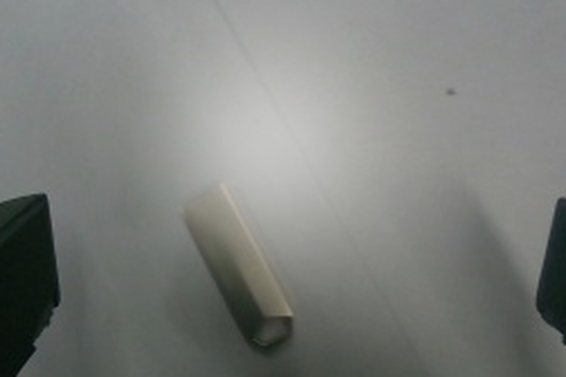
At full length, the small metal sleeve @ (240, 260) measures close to 4.0 cm.
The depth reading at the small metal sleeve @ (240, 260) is 11.4 cm.
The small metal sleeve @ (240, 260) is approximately 1.3 cm in width.
